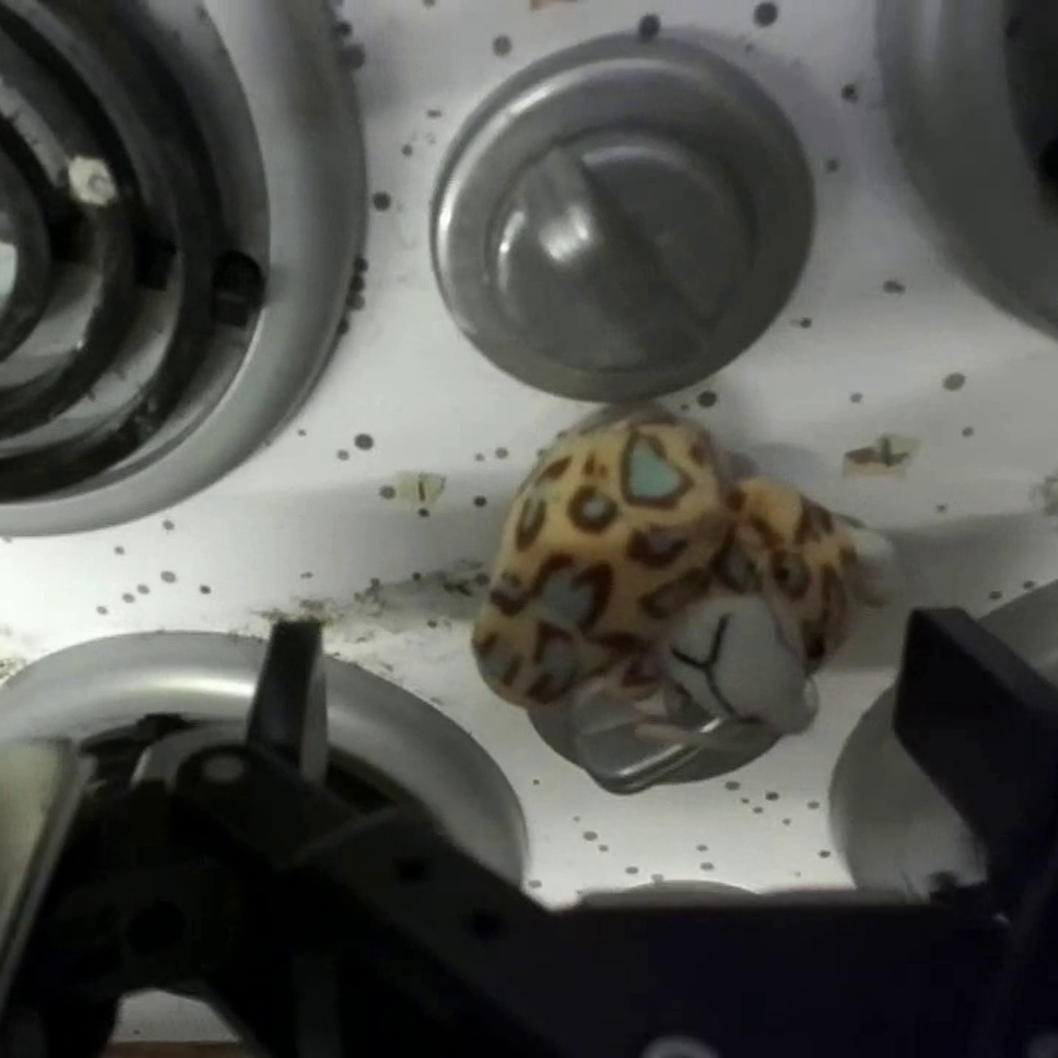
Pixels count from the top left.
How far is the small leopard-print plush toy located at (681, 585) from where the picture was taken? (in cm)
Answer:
16.2
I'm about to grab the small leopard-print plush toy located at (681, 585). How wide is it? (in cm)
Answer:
5.2
